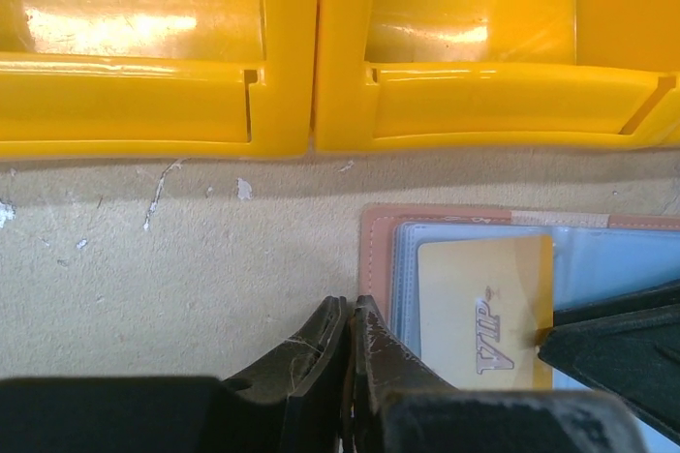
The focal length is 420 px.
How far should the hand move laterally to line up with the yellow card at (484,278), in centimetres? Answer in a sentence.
The arm's lateral step to align the jaws with the yellow card at (484,278) is 5.1 centimetres right.
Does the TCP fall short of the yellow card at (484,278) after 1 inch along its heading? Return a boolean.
false
